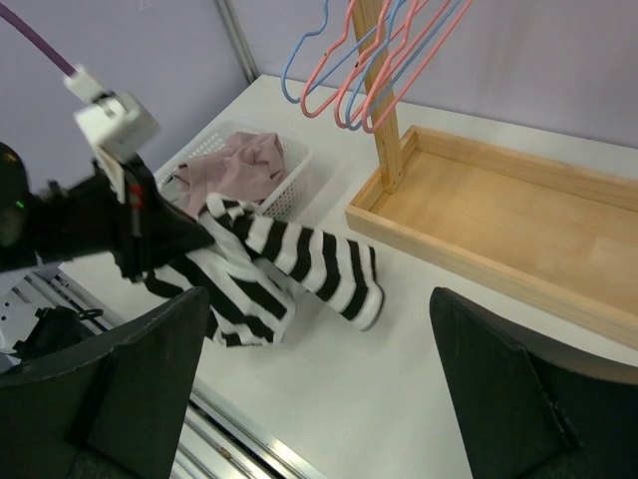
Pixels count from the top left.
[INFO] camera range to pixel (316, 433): 0.514 metres
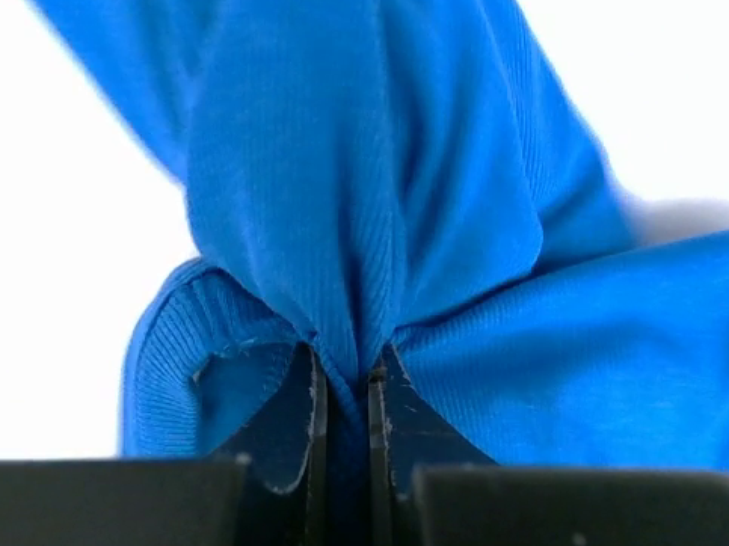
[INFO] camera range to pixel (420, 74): 0.137 metres
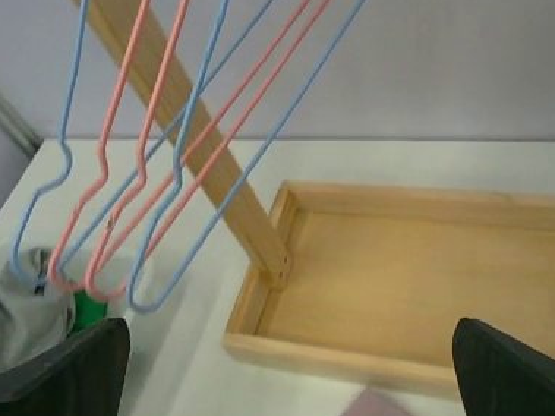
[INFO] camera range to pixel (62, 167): 1.004 metres
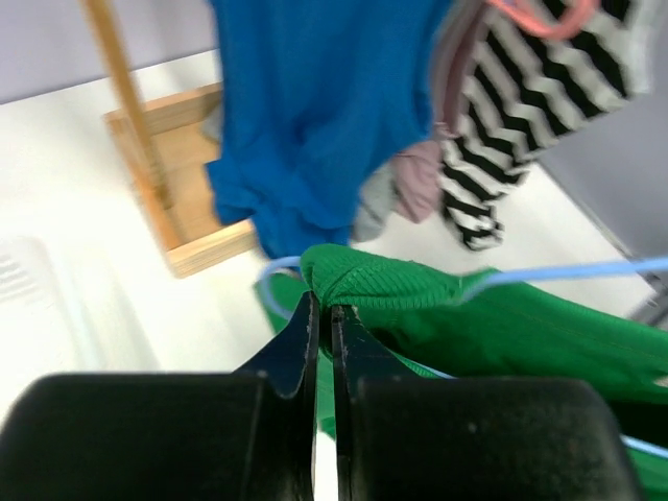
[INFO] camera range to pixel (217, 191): 0.524 metres
